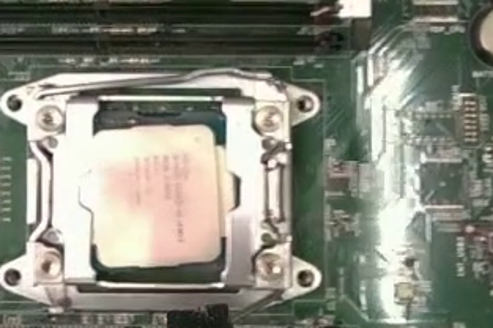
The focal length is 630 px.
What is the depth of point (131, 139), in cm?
19.5
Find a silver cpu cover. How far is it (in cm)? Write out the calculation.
Pixel: (260, 182)
Edges: (29, 190), (290, 190)
Size in the image = 290 - 29 = 261 px
Actual size ≈ 8.2 cm
Depth = focal length · actual size / size in the image = 630 · 8.2 / 261 = 19.8 cm
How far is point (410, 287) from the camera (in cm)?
20.1
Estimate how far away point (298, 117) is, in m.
0.20
